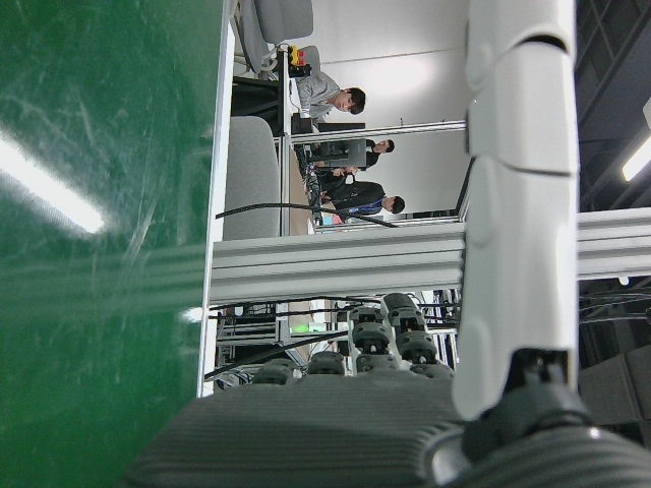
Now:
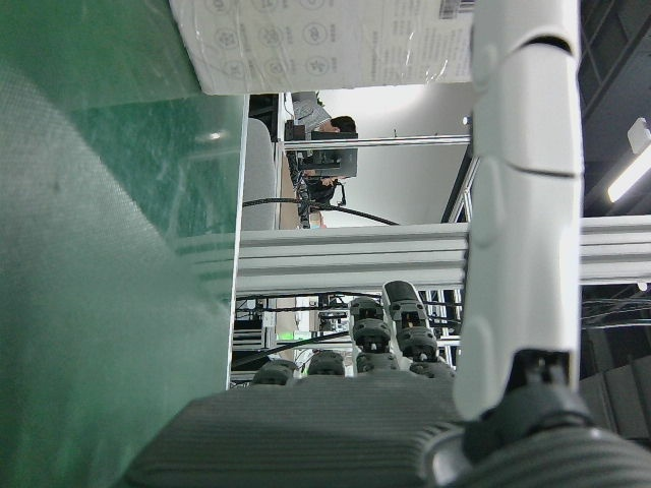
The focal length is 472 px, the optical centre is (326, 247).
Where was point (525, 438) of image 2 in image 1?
on the gripper
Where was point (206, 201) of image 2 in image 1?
[167, 228]
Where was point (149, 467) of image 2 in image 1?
on the gripper
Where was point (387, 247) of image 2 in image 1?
[369, 251]
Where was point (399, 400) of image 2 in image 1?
on the gripper
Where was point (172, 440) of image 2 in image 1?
on the gripper
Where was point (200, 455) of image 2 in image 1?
on the gripper
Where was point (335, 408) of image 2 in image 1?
on the gripper
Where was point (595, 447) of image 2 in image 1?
on the gripper
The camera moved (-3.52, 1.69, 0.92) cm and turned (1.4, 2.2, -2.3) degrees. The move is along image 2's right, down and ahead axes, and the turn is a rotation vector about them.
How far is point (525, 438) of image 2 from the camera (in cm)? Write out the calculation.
Same point in image 1: it moves with the camera, so can't triangulate
Depth: about 5.9 cm
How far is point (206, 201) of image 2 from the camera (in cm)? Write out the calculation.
Same point in image 1: (167, 228)
Lens distortion: small
Without the rotation = (167, 228) rotated by (-1.4, -2.2, 2.3) degrees = (147, 233)
Shift in x = 147 - 206 = -59 px
Pixels from centre = 147 - 326 = -179 px
Depth = (focal length * move right - pixels from centre * move ahead) / shift = (472 * (-3.52) - (-179) * 0.92) / (-59) = (-1661.44 - (-164.68)) / (-59) = -1496.76 / (-59) = 25.4 cm
